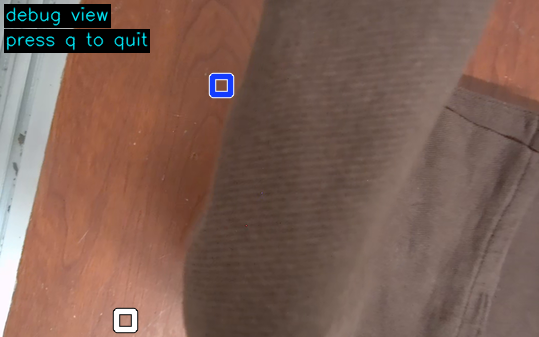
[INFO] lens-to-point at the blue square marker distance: 24.8 centimeters
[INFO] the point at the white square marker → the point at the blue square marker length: 17.4 centimeters
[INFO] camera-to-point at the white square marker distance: 23.8 centimeters
